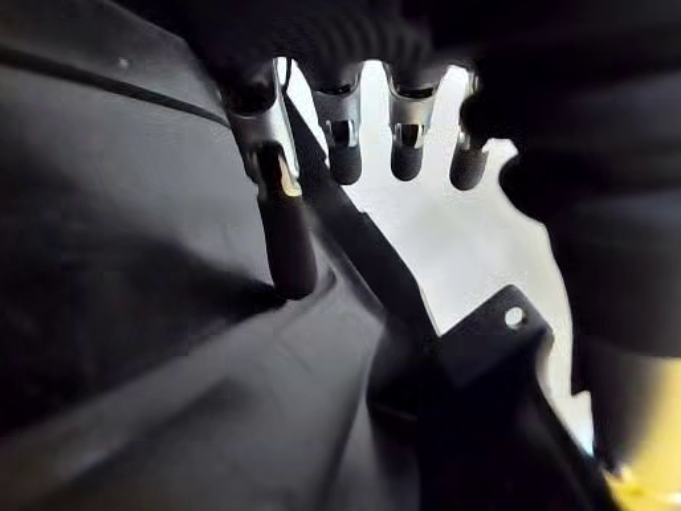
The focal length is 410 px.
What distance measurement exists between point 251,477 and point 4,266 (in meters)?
0.072

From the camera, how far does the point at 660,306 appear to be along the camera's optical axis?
6.8 centimetres

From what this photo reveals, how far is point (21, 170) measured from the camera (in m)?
0.112

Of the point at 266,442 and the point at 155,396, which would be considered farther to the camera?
the point at 266,442

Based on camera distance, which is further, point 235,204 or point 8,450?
point 235,204

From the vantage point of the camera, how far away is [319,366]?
0.140m

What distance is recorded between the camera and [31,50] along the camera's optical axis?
0.131 meters

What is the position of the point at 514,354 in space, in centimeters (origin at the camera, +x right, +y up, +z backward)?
(5.5, -3.1, -12.7)

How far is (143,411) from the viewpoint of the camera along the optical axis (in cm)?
7.5

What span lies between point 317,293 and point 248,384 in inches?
2.82

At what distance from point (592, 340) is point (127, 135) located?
0.150 m

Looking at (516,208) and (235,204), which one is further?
(235,204)

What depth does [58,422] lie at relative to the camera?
67 millimetres

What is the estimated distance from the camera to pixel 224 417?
0.092 meters

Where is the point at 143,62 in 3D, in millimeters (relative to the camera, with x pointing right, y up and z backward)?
(-69, 68, -154)

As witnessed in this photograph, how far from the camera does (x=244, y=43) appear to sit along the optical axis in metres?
0.074

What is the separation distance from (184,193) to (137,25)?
0.213ft

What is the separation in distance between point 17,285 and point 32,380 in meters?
0.024

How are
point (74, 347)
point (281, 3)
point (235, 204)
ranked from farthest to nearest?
point (235, 204) > point (74, 347) > point (281, 3)

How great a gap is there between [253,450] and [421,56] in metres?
0.093

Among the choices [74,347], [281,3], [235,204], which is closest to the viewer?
[281,3]

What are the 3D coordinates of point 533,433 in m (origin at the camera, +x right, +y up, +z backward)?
(0.052, -0.048, -0.107)

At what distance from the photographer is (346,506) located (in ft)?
0.381
